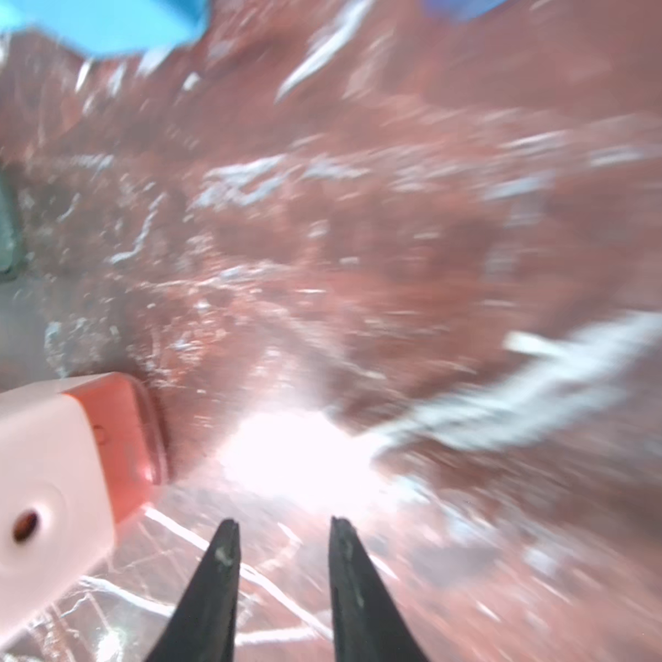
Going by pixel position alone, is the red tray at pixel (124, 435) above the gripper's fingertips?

yes

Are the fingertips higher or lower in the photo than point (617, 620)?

higher

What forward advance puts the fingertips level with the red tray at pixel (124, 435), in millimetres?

46 mm

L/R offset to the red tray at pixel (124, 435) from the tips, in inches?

left by 2.4 in

